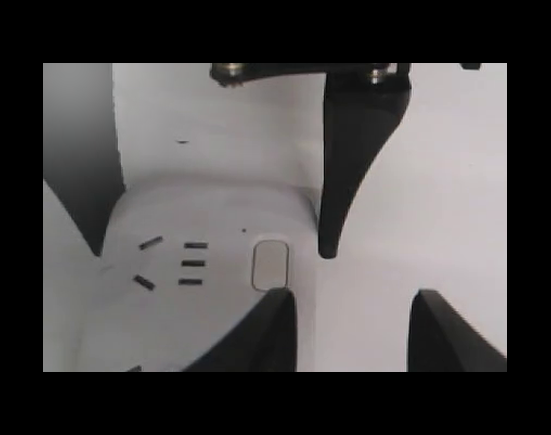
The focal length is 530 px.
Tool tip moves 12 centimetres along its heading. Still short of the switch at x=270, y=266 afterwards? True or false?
False
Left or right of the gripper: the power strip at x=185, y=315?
Left
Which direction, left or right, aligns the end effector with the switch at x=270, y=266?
Left
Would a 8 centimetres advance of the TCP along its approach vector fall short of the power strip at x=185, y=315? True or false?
False
